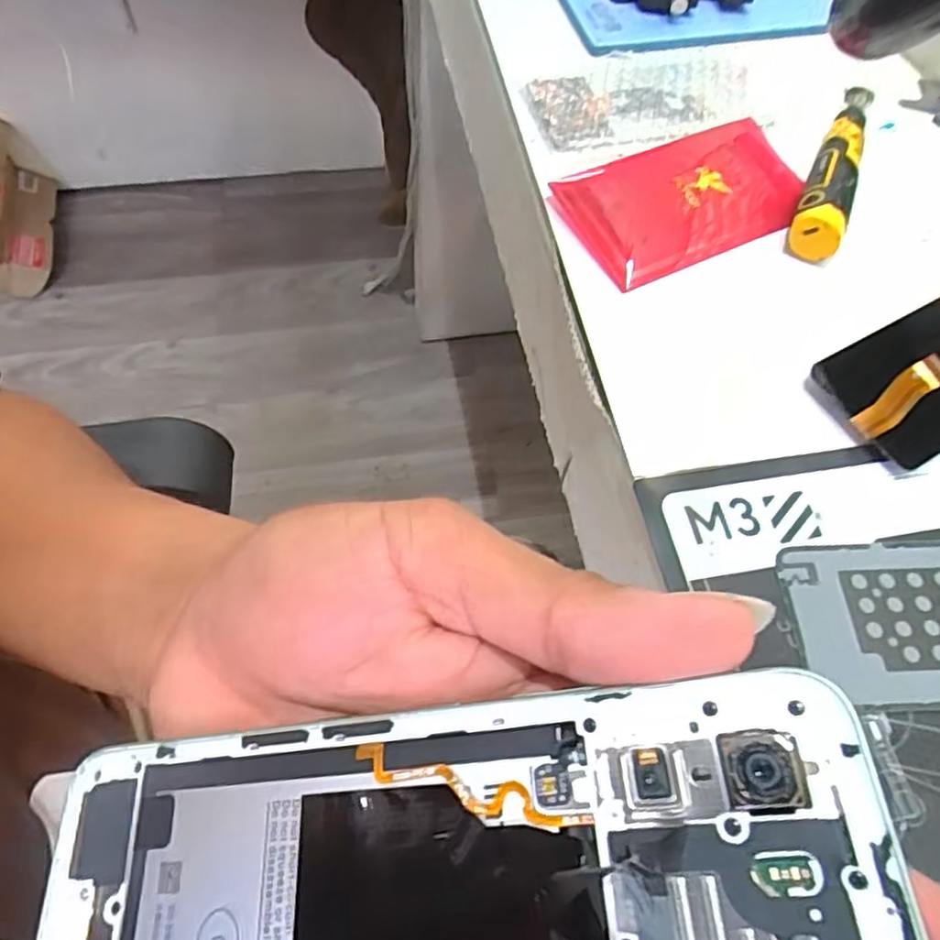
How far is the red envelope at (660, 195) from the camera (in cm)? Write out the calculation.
Opposite edges: (579, 242), (783, 161)
True size parallel to the image plane ≈ 13.5 cm
Size in the image = √((783 - 579)² + (242 - 161)²) = 219 px
Focal length ≈ 680 px
Distance = focal length · true size / size in the image = 680 · 13.5 / 219 = 41.9 cm
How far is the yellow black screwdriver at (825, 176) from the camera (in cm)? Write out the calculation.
Opposite edges: (866, 88), (804, 262)
True size parallel to the image plane ≈ 11.6 cm
Size in the image = √((866 - 804)² + (262 - 88)²) = 185 px
Distance = focal length · true size / size in the image = 680 · 11.6 / 185 = 42.6 cm
